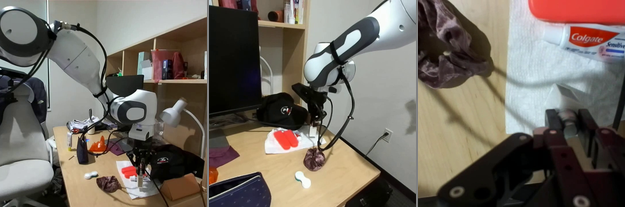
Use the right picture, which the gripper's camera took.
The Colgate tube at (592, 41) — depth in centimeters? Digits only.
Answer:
21.1
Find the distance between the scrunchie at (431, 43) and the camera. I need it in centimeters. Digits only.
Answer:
23.0
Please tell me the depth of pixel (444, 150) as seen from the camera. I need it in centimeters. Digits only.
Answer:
27.1
